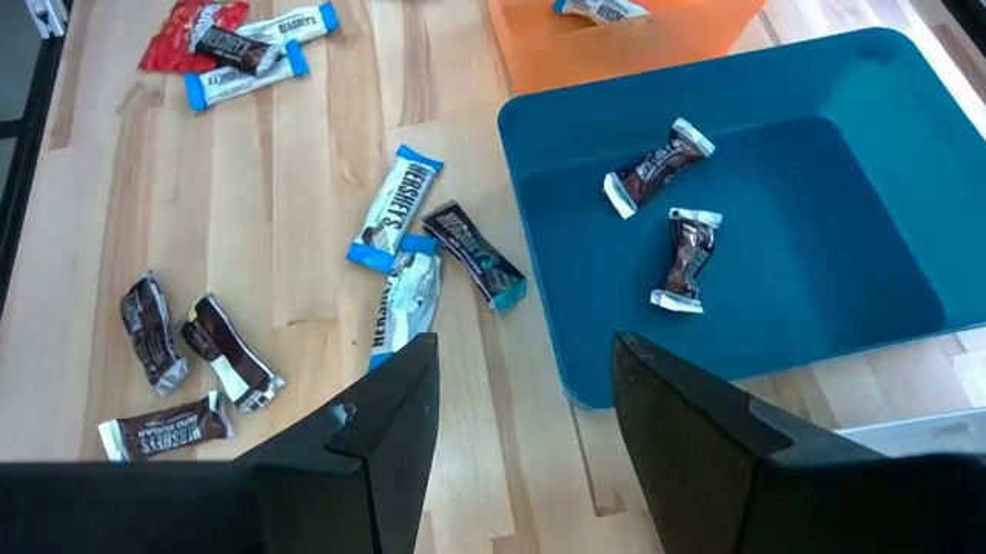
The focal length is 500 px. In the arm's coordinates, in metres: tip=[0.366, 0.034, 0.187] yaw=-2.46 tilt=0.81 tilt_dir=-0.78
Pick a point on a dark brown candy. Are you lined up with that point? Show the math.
Dark brown candy: pixel (151, 433)
Going straight down, the gripper lands at: (548, 453)
Gap right in the image ≈ -0.227 m
Gap up in the image ≈ 0.010 m
Image right, in the arm's axes = (cos(yaw), sin(yaw)) = (cos(-2.46), sin(-2.46)) = (-0.777, -0.630)
Image up, in the arm's axes = (-sin(yaw), cos(yaw)) = (0.630, -0.777)
Move = gap right · image right + gap up · image up = -0.227 · (-0.777, -0.630) + 0.010 · (0.630, -0.777) = (0.183, 0.135) m
New position = tip + move = (0.366, 0.034) + (0.183, 0.135) = (0.549, 0.169) m
Length of the move = √(0.183² + 0.135²) = 0.227 m
Lined up (within 0.02 m)? 0.227 ≥ 0.02, so no
